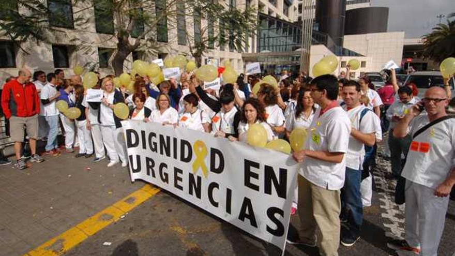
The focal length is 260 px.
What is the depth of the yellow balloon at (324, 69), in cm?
379.1
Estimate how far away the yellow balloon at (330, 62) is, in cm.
393.4
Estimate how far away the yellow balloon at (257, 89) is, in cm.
497.3
